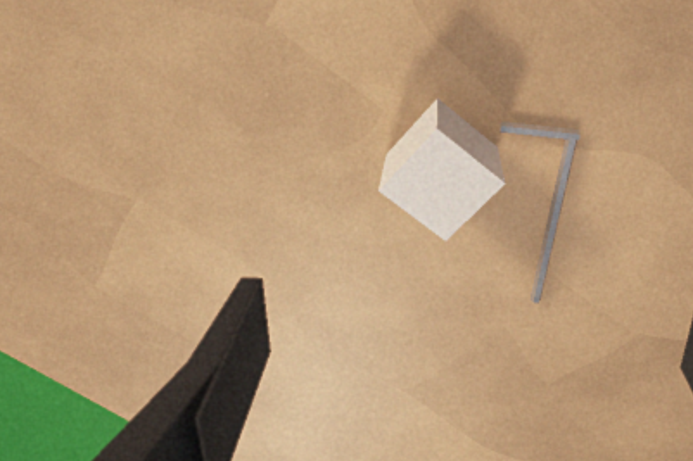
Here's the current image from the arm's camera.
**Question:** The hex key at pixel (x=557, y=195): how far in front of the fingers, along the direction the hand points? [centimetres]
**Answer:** Looks like 12.1 centimetres.

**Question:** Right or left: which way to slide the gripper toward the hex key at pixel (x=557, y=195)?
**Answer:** Going by the photo, right.

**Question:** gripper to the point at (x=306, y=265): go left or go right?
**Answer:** Hmm, left.

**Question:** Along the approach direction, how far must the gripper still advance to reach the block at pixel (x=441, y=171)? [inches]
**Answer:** Approx. 3.6 inches.

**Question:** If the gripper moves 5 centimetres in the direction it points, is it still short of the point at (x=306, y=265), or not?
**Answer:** yep

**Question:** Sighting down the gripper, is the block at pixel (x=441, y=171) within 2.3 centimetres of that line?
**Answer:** yep

